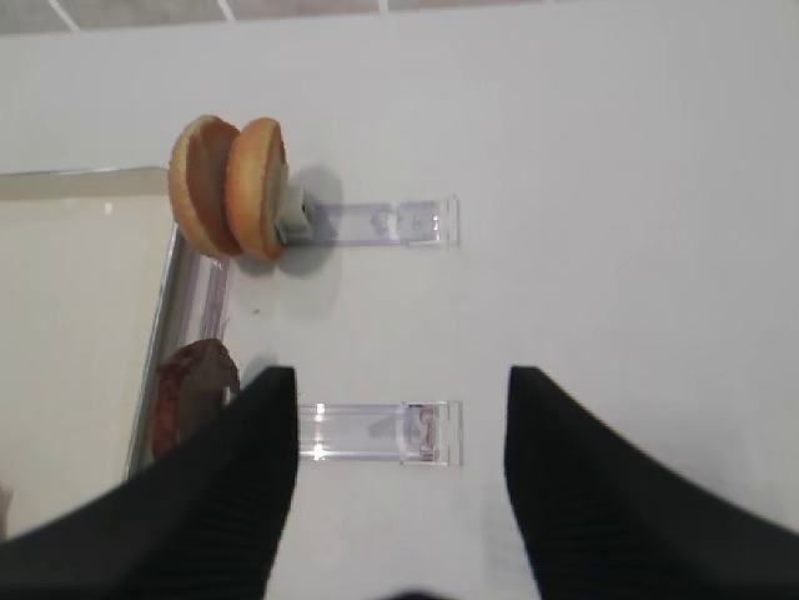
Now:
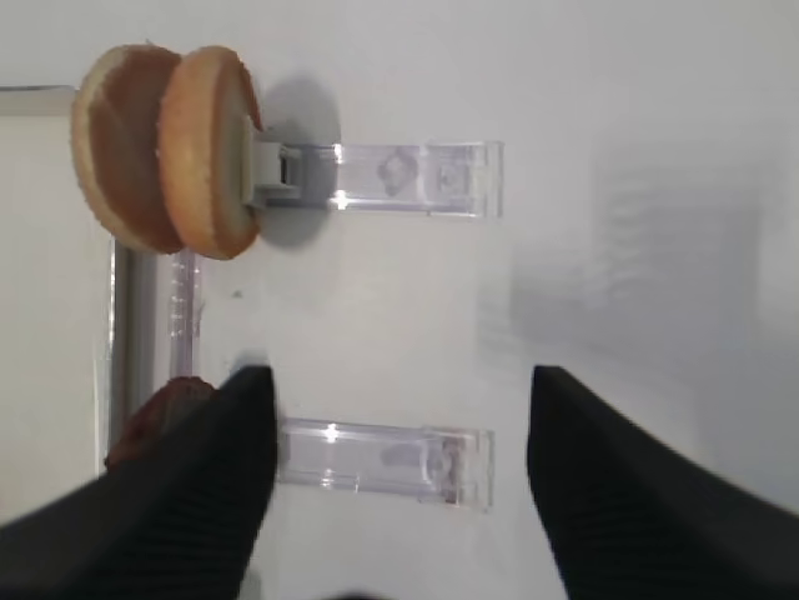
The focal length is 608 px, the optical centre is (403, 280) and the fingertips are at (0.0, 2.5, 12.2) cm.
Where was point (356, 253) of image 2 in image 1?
[352, 275]
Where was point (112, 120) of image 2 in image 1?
[201, 150]
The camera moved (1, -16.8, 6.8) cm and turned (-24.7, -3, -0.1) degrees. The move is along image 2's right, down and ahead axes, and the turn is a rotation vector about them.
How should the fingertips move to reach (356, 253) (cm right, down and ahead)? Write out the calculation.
Match in image 1: (352, 275)
Lens distortion: small
Corrected for the turn = (352, 275) rotated by (24.7, 3, 0.1) degrees = (381, -5)
Parallax in y = -5 - 253 = -258 px
Pixels from centre = -5 - 280 = -285 px
Depth = (focal length × move down - pixels from centre × move ahead) / parallax = (608 × (-16.8) - (-285) × 6.8) / (-258) = (-10214.4 - (-1938)) / (-258) = -8276.4 / (-258) = 32.1 cm
Right of the camera = (x - centre x) × depth / focal length = (356 - 403) × 32.1 / 608 = -2.5 cm
Down from the camera = (y - centre y) × depth / focal length = (253 - 280) × 32.1 / 608 = -1.4 cm
Offset = (right, down, depth) - fingertips = (-2.5, -1.4, 32.1) - (0.0, 2.5, 12.2) = (-2.5, -3.9, 19.9) cm
Between the fingers? no
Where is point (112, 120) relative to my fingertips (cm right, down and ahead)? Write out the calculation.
Match in image 1: (201, 150)
Lens distortion: small
Corrected for the turn = (201, 150) rotated by (24.7, 3, 0.1) degrees = (197, -169)
Parallax in y = -169 - 120 = -289 px
Pixels from centre = -169 - 280 = -449 px
Depth = (focal length × move down - pixels from centre × move ahead) / parallax = (608 × (-16.8) - (-449) × 6.8) / (-289) = (-10214.4 - (-3053.2)) / (-289) = -7161.2 / (-289) = 24.8 cm
Right of the camera ≈ -11.7 cm
Down from the camera ≈ -6.4 cm
Offset = (right, down, depth) - fingertips = (-11.7, -6.4, 24.8) - (0.0, 2.5, 12.2) = (-11.7, -8.9, 12.6) cm
Between the fingers? no
